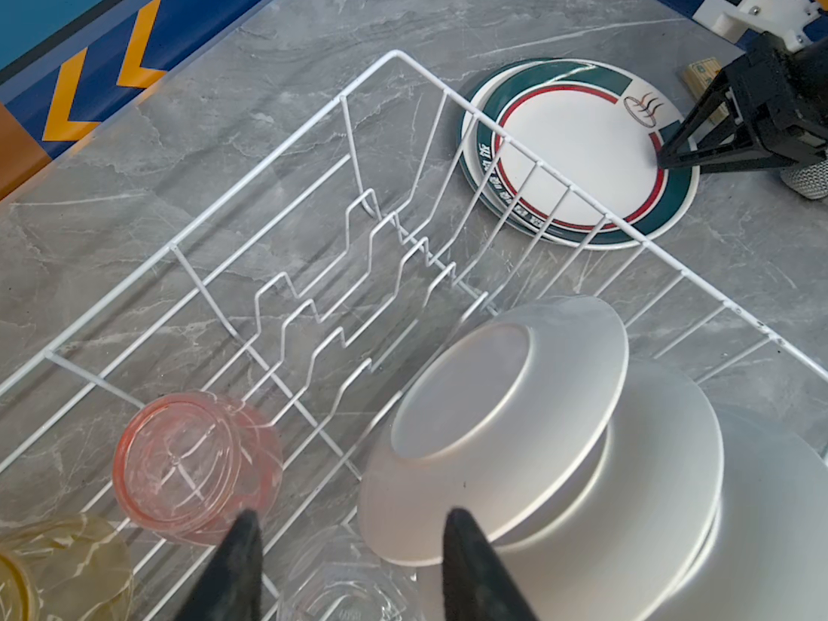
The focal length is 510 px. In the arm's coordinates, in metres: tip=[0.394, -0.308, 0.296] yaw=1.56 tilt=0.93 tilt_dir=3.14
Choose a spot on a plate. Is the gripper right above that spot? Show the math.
Plate: at (606, 562)
Where the gripper would land: (354, 527)
Offset right in the image ≈ 0.102 m
Offset up in the image ≈ -0.011 m
Image right, in the arm's axes = (cos(yaw), sin(yaw)) = (cos(1.56), sin(1.56)) = (0.011, 1.000)
Image up, in the arm's axes = (-sin(yaw), cos(yaw)) = (-1.000, 0.011)
Move = offset right · image right + offset up · image up = 0.102 · (0.011, 1.000) + (-0.011) · (-1.000, 0.011) = (0.012, 0.102) m
New position = tip + move = (0.394, -0.308) + (0.012, 0.102) = (0.406, -0.206) m
Distance to move = √(0.012² + 0.102²) = 0.103 m
Lined up (within 0.02 m)? 0.103 ≥ 0.02, so no
